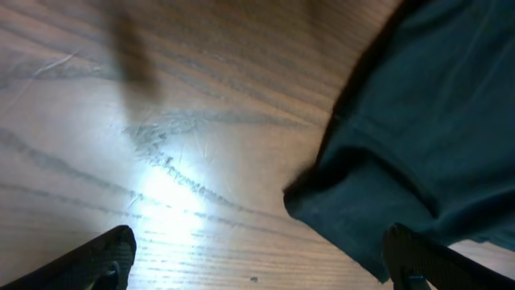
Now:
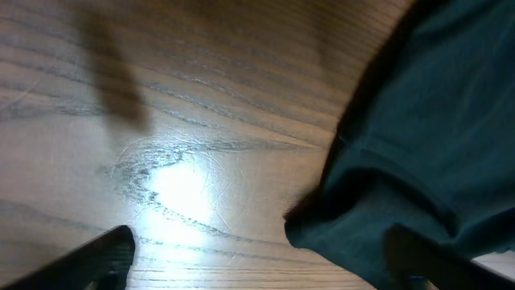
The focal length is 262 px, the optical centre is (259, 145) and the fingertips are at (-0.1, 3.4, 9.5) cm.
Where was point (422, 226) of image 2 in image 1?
[406, 206]
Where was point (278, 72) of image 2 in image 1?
[283, 54]
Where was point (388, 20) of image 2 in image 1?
[379, 17]
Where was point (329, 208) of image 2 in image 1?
[324, 182]
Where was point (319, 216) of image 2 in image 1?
[314, 189]
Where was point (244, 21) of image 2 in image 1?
[258, 8]
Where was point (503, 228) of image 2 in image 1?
[482, 217]
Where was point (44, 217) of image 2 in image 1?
[74, 172]
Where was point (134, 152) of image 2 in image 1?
[156, 117]
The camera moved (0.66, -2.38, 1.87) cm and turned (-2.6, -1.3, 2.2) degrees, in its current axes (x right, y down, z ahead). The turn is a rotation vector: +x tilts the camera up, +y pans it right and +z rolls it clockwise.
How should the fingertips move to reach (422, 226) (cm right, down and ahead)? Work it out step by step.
In image 1: (406, 206)
Lens distortion: small
With the camera's turn undone = (406, 206) rotated by (2.6, 1.3, -2.2) degrees = (415, 189)
Shift in y = 189 - 226 = -37 px
Pixels from centre = 189 - 145 = 44 px
Depth = (focal length * move down - pixels from centre * move ahead) / shift = (262 * (-2.38) - 44 * 1.87) / (-37) = (-623.56 - 82.28) / (-37) = -705.84 / (-37) = 19.1 cm
Right of the camera ≈ 12.0 cm
Down from the camera ≈ 6.0 cm
Offset = (right, down, depth) - fingertips = (12.0, 6.0, 19.1) - (-0.1, 3.4, 9.5) = (12.1, 2.6, 9.6) cm
Would the fingertips close on that exact spot? no
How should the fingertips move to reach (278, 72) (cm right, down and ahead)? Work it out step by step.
In image 1: (283, 54)
Lens distortion: small
With the camera's turn undone = (283, 54) rotated by (2.6, 1.3, -2.2) degrees = (286, 39)
Shift in y = 39 - 72 = -33 px
Pixels from centre = 39 - 145 = -106 px
Depth = (focal length * move down - pixels from centre * move ahead) / shift = (262 * (-2.38) - (-106) * 1.87) / (-33) = (-623.56 - (-198.22)) / (-33) = -425.34 / (-33) = 12.9 cm
Right of the camera = (x - centre x) * depth / focal length = (278 - 259) * 12.9 / 262 = 0.9 cm
Down from the camera = (y - centre y) * depth / focal length = (72 - 145) * 12.9 / 262 = -3.6 cm
Offset = (right, down, depth) - fingertips = (0.9, -3.6, 12.9) - (-0.1, 3.4, 9.5) = (1.0, -7.0, 3.4) cm
Would the fingertips close on that exact spot? no
